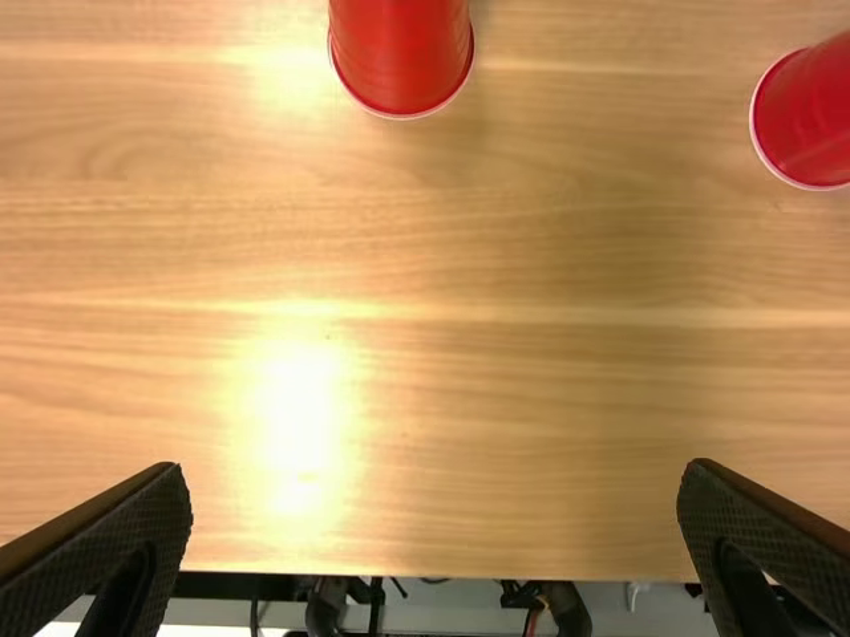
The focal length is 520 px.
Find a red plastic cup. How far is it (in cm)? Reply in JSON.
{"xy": [801, 98], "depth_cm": 30.7}
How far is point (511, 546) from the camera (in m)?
0.35
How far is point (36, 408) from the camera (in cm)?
33.8
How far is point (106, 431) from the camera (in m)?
0.34
